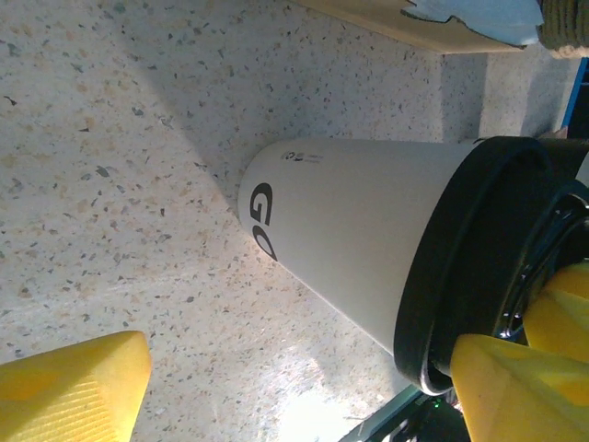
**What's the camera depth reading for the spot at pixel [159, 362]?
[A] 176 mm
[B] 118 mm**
A

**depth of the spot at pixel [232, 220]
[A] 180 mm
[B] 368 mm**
A

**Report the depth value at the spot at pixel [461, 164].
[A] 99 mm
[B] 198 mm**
A

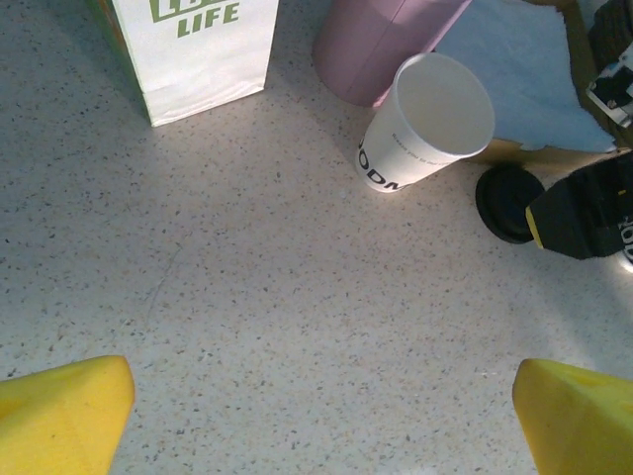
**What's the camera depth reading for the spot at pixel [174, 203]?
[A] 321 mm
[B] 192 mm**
A

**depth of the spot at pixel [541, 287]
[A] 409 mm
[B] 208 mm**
A

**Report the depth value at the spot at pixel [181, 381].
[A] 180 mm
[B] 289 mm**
B

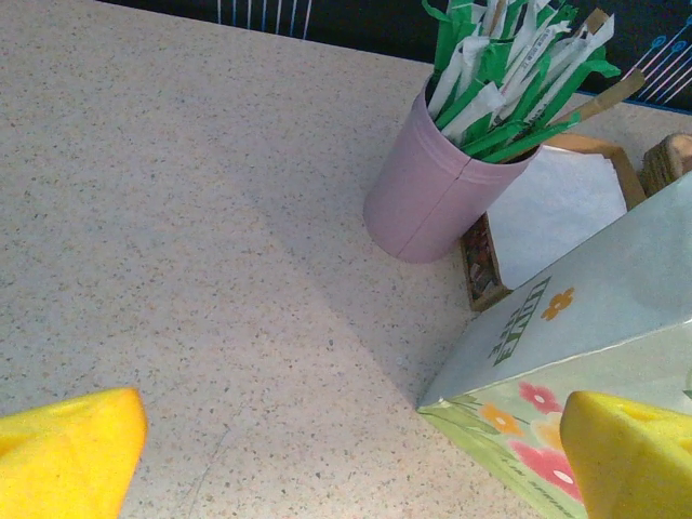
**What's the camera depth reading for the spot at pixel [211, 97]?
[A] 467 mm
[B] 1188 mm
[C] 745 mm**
A

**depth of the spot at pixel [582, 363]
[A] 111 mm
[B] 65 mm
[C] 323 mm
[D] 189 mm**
D

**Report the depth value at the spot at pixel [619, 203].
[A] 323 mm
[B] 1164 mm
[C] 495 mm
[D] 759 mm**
C

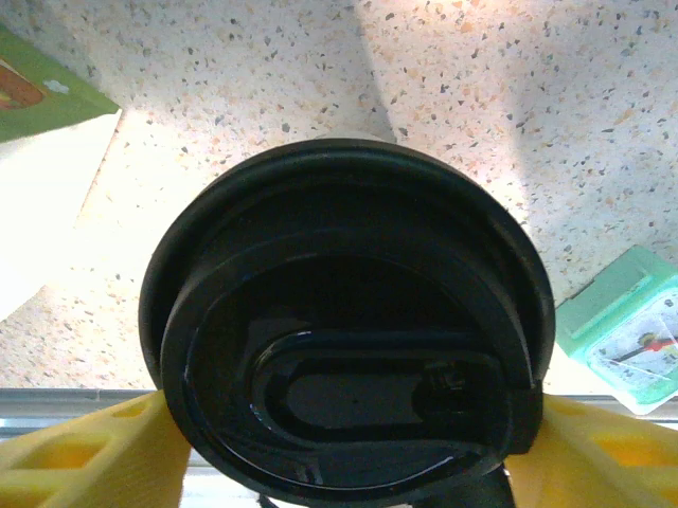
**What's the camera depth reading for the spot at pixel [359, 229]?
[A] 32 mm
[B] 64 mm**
B

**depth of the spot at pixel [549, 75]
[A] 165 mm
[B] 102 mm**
A

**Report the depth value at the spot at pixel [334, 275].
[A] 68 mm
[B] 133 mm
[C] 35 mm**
A

